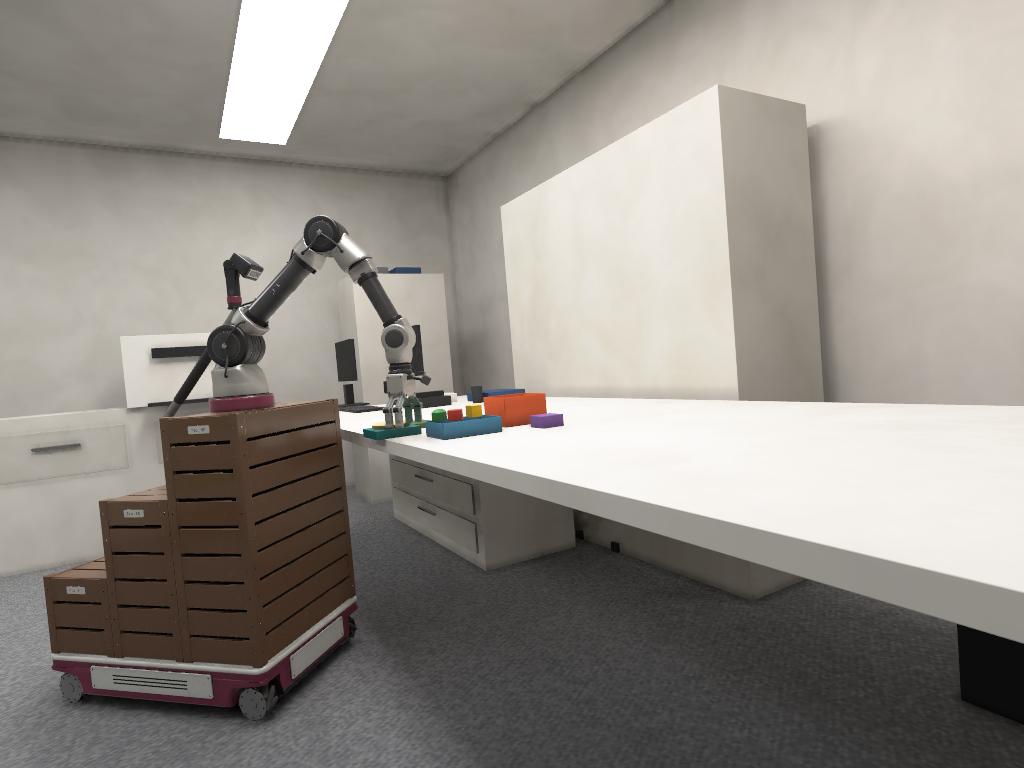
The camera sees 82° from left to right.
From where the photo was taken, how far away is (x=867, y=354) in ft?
7.529

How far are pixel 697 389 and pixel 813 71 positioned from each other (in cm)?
138.2

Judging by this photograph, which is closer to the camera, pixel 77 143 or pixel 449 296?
pixel 77 143

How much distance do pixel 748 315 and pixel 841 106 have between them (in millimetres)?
948

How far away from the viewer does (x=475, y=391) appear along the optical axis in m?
3.014

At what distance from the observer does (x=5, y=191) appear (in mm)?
3900

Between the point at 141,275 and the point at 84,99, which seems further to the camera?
the point at 141,275

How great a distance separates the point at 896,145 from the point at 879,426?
1.470 metres

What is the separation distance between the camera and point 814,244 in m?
2.442

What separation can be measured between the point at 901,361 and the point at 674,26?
1996mm

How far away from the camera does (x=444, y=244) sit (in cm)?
544.9

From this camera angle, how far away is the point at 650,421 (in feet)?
5.346

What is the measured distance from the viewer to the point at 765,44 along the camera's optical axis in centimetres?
255.3

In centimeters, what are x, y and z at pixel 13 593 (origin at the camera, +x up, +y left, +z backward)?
(-103.2, 245.7, -290.5)

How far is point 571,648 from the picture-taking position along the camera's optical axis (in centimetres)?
190.0

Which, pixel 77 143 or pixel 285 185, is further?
pixel 285 185

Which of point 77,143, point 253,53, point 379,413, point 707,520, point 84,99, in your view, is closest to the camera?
point 707,520

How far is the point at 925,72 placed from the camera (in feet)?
6.691

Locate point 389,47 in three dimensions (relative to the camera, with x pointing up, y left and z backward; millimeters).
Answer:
(1836, 668, -3216)

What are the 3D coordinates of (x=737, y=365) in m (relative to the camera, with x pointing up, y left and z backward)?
(0.066, -0.807, -2.109)

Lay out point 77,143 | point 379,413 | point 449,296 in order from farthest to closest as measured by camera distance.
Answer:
point 449,296 > point 77,143 > point 379,413

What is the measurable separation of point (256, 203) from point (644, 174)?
345.0 centimetres

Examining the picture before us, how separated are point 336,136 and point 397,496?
268.1cm
